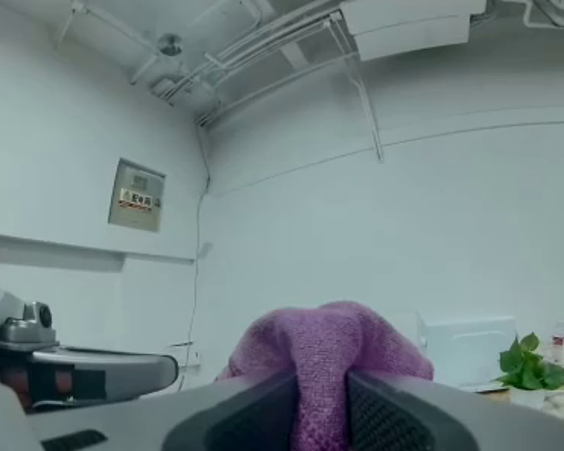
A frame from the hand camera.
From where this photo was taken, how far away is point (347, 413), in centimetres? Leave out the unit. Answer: 8.1
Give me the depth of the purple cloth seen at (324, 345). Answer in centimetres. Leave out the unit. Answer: 9.1
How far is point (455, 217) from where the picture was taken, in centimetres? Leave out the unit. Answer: 117.5
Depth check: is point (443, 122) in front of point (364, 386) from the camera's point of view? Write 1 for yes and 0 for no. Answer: 0
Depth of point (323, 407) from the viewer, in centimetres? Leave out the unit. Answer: 8.1
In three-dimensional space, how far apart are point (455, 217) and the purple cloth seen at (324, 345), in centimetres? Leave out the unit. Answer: 150.8
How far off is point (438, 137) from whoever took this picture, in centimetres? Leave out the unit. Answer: 133.5
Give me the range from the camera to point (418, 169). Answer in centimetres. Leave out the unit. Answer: 137.2
